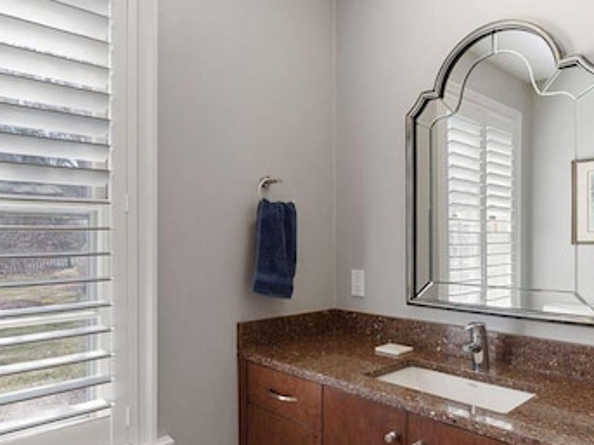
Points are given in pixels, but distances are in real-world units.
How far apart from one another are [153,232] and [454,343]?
118cm

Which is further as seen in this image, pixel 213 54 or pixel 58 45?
pixel 213 54

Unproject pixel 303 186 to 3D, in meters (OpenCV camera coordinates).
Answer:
(0.03, -0.16, 2.17)

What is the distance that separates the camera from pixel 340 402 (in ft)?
4.92

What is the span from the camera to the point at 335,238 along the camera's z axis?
2297 mm

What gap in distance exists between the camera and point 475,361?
5.47 feet

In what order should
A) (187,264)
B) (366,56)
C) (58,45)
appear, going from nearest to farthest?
(58,45) → (187,264) → (366,56)

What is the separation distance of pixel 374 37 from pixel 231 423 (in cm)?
171

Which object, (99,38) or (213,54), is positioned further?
(213,54)

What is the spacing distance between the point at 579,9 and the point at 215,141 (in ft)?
4.16

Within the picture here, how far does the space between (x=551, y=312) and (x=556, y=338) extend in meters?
0.09

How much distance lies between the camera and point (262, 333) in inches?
77.2

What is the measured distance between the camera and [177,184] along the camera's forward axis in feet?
5.64

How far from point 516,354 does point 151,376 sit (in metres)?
1.25

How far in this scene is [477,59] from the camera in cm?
183

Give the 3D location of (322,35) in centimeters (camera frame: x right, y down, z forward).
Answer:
(11, -85, 229)

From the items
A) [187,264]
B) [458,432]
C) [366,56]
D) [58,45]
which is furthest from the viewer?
[366,56]

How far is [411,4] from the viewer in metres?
2.05

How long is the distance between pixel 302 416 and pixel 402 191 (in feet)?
3.23

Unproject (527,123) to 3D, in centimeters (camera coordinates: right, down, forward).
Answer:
(78, -33, 170)

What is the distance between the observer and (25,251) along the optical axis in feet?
4.49

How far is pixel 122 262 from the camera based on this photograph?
1542 mm

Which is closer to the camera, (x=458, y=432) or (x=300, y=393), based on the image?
(x=458, y=432)
